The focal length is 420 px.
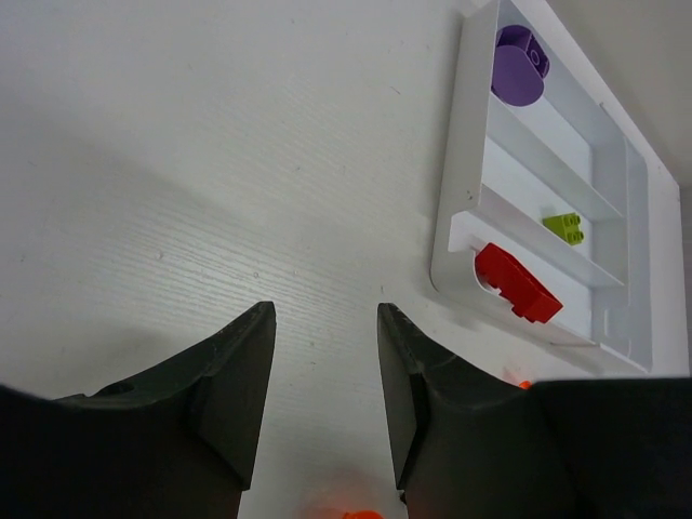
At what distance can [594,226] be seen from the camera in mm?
481

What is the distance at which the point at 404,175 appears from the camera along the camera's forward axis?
30.2 cm

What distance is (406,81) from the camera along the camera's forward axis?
31.6 cm

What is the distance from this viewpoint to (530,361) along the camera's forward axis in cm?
37.5

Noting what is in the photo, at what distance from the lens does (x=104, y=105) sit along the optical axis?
0.185 metres

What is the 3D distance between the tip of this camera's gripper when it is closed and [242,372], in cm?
5.2

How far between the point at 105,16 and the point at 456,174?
0.233 metres

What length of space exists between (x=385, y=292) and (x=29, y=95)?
20.5 cm

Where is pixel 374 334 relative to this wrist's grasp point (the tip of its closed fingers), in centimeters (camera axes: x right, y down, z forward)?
(2.2, 2.7, 11.7)

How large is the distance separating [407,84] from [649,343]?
38.1 cm

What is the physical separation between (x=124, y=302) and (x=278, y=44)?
170 mm

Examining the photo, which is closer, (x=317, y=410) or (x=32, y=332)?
(x=32, y=332)

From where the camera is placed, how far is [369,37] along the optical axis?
0.297 m

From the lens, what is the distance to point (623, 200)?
1.537 feet

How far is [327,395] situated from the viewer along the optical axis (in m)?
0.238

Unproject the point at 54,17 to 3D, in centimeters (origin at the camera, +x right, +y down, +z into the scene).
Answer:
(-12.4, -10.5, 17.7)

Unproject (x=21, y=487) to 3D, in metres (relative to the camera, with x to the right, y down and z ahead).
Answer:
(-0.029, 0.020, 0.037)

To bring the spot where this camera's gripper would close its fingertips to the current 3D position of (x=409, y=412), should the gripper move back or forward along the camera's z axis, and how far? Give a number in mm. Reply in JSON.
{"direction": "back", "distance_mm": 62}

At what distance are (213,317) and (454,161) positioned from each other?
214 millimetres

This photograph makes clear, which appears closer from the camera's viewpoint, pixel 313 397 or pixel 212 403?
pixel 212 403

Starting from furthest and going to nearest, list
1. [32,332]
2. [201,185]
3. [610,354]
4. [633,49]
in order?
[633,49], [610,354], [201,185], [32,332]

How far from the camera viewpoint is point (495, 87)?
1.243 feet

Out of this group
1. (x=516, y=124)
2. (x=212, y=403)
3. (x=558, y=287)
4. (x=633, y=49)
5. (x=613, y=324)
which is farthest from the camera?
(x=633, y=49)

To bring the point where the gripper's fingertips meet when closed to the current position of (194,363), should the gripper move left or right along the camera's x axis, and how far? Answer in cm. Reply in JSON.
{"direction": "left", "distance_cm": 2.7}

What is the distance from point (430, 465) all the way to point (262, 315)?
73 mm

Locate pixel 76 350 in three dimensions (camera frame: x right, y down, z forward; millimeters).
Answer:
(-109, 34, 167)

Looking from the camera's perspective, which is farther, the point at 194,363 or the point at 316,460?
the point at 316,460
